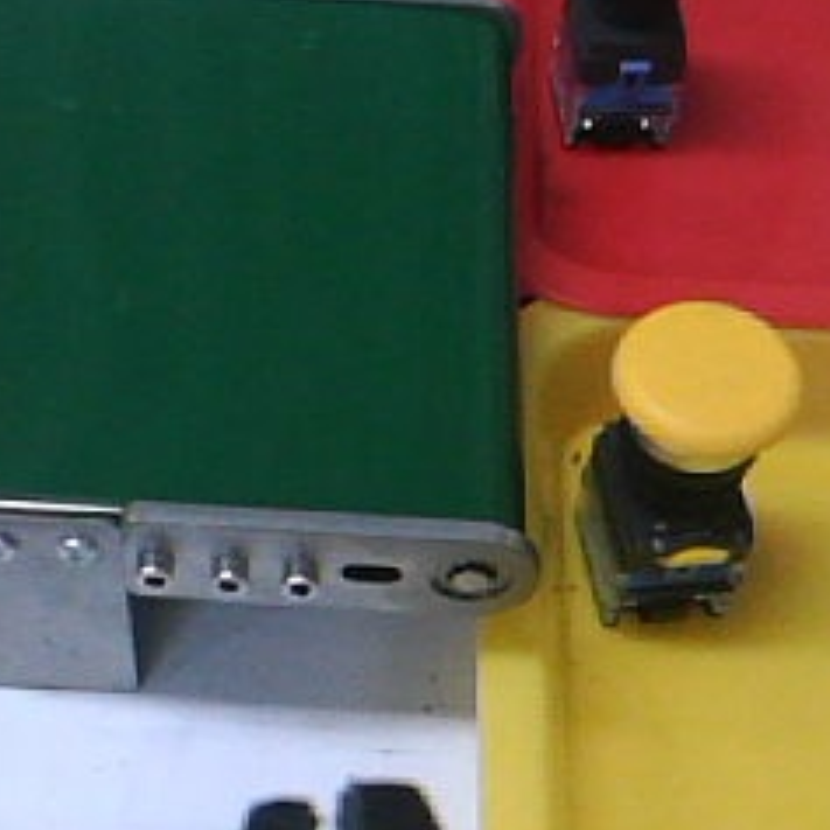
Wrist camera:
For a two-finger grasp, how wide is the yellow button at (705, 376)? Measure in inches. 1.4 in
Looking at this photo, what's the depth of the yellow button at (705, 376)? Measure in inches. 13.5 in
